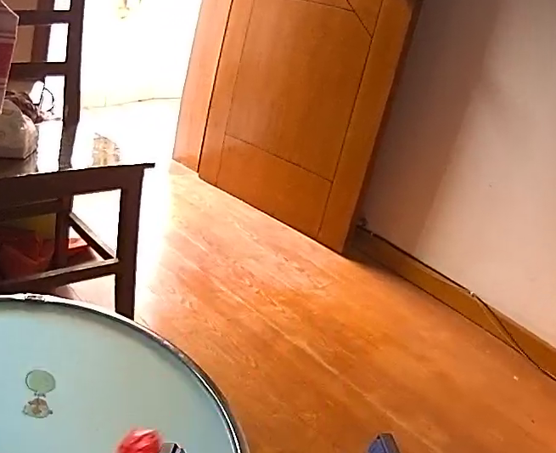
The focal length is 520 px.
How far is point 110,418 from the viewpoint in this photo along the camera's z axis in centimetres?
29.5

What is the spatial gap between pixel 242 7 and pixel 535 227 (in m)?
1.37

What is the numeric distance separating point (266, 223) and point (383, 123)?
1.927 feet

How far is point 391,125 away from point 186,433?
1.67 meters

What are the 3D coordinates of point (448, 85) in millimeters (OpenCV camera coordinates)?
(553, -479, 1626)

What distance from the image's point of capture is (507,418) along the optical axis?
123.3cm

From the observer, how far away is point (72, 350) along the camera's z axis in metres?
0.28

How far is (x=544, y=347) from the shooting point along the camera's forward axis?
4.871 feet

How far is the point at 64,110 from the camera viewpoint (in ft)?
4.00

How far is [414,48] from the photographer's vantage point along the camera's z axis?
1.68m

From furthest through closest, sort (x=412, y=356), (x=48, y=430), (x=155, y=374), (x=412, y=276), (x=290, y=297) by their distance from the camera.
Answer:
(x=412, y=276) → (x=290, y=297) → (x=412, y=356) → (x=48, y=430) → (x=155, y=374)

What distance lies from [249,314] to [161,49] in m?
2.65

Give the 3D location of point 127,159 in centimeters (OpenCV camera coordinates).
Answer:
(-30.1, -14.2, 103.1)

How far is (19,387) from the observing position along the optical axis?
28.4 cm

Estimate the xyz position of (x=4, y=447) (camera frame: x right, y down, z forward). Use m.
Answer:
(-0.183, 0.139, 0.290)

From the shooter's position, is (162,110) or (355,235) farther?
(162,110)

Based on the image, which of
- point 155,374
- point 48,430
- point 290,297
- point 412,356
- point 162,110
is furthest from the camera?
point 162,110

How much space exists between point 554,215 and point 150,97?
2886 millimetres

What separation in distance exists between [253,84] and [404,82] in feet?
1.96

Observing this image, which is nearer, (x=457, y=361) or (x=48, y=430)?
(x=48, y=430)

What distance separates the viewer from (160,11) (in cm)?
335.1

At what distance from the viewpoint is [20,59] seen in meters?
1.52

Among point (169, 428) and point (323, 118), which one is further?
point (323, 118)
